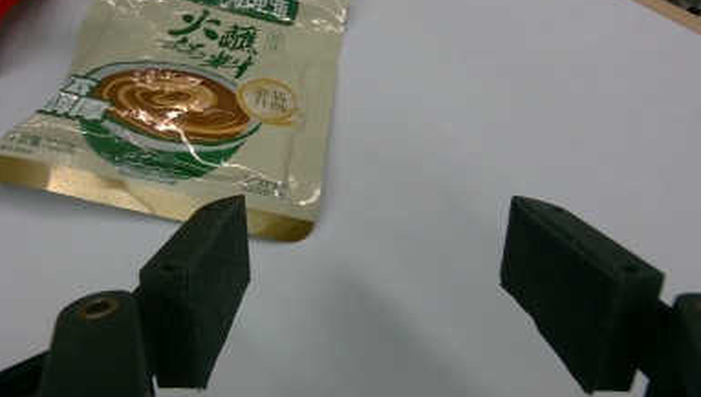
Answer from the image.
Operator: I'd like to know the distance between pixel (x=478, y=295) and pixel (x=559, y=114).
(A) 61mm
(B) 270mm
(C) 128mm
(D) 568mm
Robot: (C) 128mm
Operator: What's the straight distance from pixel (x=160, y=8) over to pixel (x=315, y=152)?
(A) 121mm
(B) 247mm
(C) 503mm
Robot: (A) 121mm
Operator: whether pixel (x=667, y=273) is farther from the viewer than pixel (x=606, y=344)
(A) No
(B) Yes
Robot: (B) Yes
